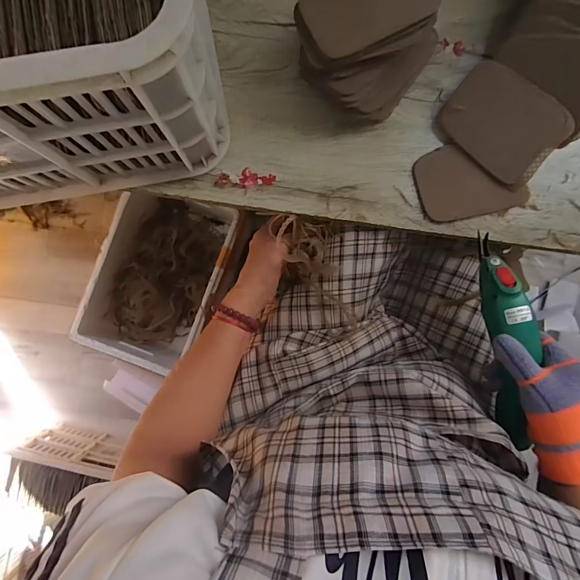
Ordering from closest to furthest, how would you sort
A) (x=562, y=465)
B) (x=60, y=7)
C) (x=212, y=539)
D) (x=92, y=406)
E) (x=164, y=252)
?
(x=212, y=539) < (x=60, y=7) < (x=562, y=465) < (x=164, y=252) < (x=92, y=406)

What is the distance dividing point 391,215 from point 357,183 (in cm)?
5.4

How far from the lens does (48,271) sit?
0.966 m

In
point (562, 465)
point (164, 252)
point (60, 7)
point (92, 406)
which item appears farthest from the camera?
point (92, 406)

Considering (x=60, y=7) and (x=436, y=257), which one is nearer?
(x=60, y=7)

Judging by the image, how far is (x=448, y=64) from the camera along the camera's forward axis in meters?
0.417

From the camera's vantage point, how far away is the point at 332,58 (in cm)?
34.4

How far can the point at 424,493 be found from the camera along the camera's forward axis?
20.7 cm

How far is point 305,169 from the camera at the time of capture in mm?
410

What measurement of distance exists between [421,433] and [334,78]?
0.342 meters

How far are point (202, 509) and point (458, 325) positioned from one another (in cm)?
36.2

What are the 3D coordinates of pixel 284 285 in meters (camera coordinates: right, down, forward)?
(-0.006, -0.005, 0.456)

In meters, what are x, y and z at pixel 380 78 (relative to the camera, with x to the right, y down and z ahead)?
(0.092, -0.214, 0.359)

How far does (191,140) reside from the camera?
34.5 cm

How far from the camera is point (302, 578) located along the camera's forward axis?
0.551 ft

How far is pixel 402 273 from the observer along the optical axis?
500mm

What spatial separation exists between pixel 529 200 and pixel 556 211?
3.6cm

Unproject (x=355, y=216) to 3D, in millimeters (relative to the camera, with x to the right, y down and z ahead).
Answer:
(77, -85, 408)

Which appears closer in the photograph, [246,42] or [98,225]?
[246,42]

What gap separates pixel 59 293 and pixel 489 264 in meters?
1.021

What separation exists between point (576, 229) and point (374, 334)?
27.0 cm

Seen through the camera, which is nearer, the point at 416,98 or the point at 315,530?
the point at 315,530

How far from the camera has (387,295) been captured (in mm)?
513
